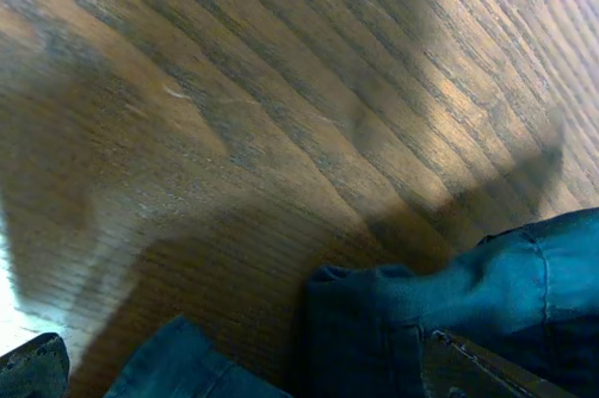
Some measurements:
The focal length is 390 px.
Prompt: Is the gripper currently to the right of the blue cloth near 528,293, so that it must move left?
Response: no

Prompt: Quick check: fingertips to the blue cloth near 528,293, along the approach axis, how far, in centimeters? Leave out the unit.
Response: 4.0

